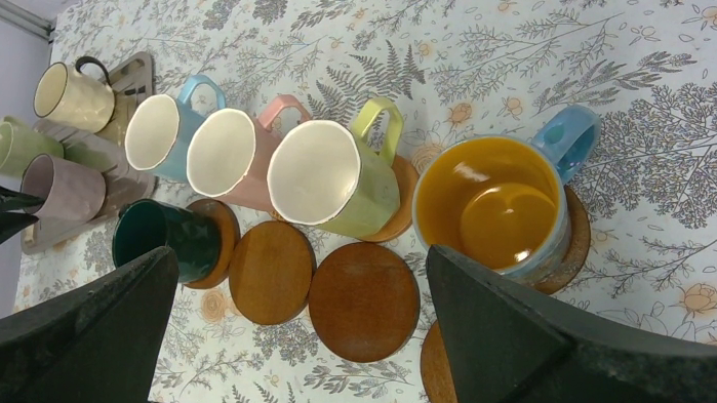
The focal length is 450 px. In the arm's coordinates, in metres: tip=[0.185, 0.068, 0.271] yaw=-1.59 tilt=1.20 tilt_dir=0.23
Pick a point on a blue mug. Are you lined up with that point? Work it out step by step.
Blue mug: pixel (164, 123)
Spot straight below the gripper: (479, 287)
Gap right in the image ≈ -0.271 m
Gap up in the image ≈ 0.172 m
Image right, in the arm's axes = (cos(yaw), sin(yaw)) = (cos(-1.59), sin(-1.59)) = (-0.019, -1.000)
Image up, in the arm's axes = (-sin(yaw), cos(yaw)) = (1.000, -0.019)
Move = gap right × image right + gap up × image up = -0.271 × (-0.019, -1.000) + 0.172 × (1.000, -0.019) = (0.177, 0.268) m
Target = tip + move = (0.185, 0.068) + (0.177, 0.268) = (0.362, 0.336) m
Length of the move = √(0.177² + 0.268²) = 0.321 m
Lined up (within 0.02 m)? 0.321 ≥ 0.02, so no
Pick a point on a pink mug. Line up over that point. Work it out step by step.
Pink mug: pixel (234, 143)
Spot straight below the gripper: (479, 287)
Gap right in the image ≈ -0.184 m
Gap up in the image ≈ 0.133 m
Image right, in the arm's axes = (cos(yaw), sin(yaw)) = (cos(-1.59), sin(-1.59)) = (-0.019, -1.000)
Image up, in the arm's axes = (-sin(yaw), cos(yaw)) = (1.000, -0.019)
Move = gap right × image right + gap up × image up = -0.184 × (-0.019, -1.000) + 0.133 × (1.000, -0.019) = (0.136, 0.181) m
Target = tip + move = (0.185, 0.068) + (0.136, 0.181) = (0.321, 0.249) m
Length of the move = √(0.136² + 0.181²) = 0.226 m
Lined up already (within 0.02 m)? 0.226 ≥ 0.02, so no
